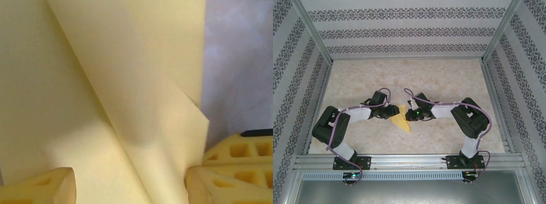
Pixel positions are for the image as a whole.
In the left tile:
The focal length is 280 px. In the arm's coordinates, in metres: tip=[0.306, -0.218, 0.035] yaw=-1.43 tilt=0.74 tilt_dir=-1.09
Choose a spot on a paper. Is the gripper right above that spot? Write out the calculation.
Paper: at (120, 85)
Going straight down, the gripper lands at: (95, 157)
Offset right in the picture ≈ 0.006 m
Offset up in the picture ≈ 0.029 m
Picture right, in the arm's axes = (cos(yaw), sin(yaw)) = (cos(-1.43), sin(-1.43)) = (0.140, -0.990)
Picture up, in the arm's axes = (-sin(yaw), cos(yaw)) = (0.990, 0.140)
Move = offset right × picture right + offset up × picture up = 0.006 × (0.140, -0.990) + 0.029 × (0.990, 0.140) = (0.030, -0.002) m
Target = tip + move = (0.306, -0.218) + (0.030, -0.002) = (0.336, -0.220) m
Distance to move = √(0.030² + (-0.002)²) = 0.030 m
Lined up (within 0.02 m)? 0.030 ≥ 0.02, so no
